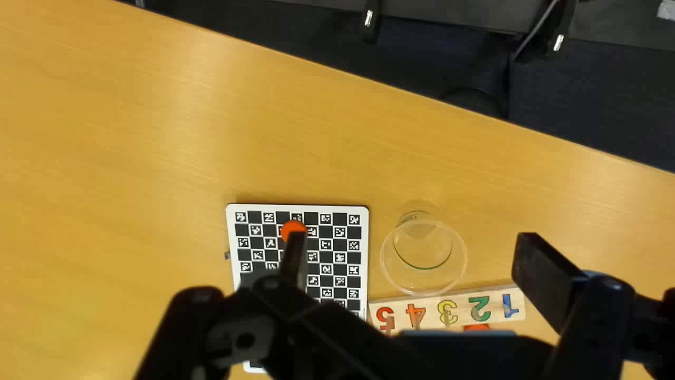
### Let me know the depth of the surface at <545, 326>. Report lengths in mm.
about 553 millimetres

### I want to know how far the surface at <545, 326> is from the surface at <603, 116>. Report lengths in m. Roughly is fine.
about 1.07 metres

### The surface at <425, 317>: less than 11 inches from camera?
no

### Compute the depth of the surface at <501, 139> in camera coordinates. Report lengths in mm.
about 476 millimetres

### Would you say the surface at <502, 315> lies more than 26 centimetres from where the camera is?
yes

